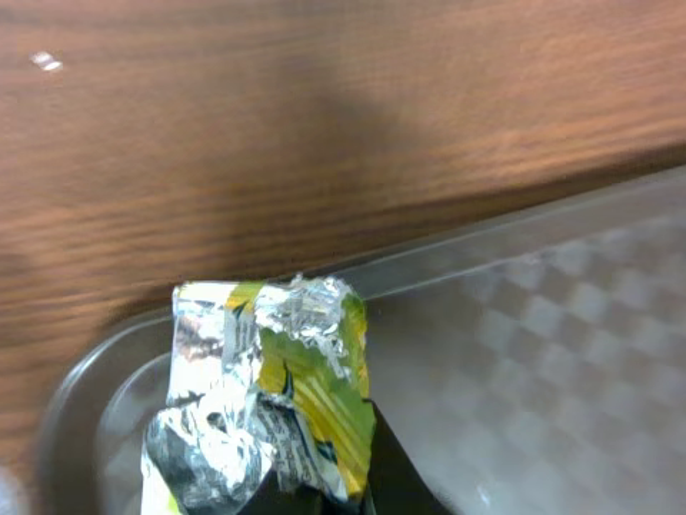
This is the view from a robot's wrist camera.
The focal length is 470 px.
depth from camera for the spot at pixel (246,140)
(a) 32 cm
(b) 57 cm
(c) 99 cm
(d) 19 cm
d
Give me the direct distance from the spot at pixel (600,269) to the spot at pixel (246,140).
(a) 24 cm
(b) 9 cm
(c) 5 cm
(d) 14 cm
d
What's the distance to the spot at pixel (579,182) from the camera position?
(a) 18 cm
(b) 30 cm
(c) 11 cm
a
